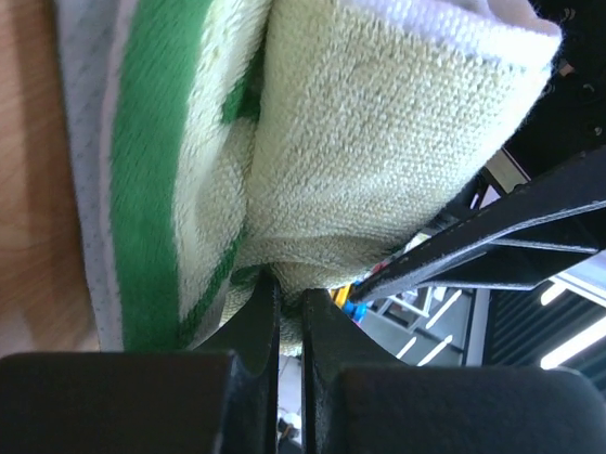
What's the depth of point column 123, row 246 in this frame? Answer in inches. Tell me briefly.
Looking through the camera, point column 123, row 246 is about 3.4in away.
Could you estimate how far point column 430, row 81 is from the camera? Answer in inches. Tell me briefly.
The camera sees point column 430, row 81 at a depth of 3.3in.
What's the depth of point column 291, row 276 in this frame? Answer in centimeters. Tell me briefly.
The distance from the camera to point column 291, row 276 is 11.8cm.
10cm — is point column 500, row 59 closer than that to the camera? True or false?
true
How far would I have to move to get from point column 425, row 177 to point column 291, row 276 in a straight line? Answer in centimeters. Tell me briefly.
Going straight from point column 425, row 177 to point column 291, row 276 covers 4.5cm.
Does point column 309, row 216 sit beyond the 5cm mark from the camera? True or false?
true
